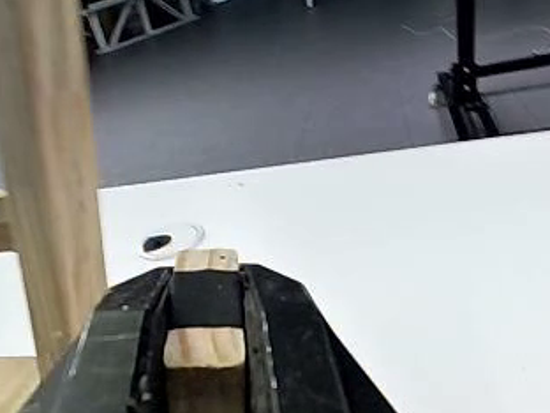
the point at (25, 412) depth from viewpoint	60 mm
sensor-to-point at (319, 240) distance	386 mm
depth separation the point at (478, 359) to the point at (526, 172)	146 mm
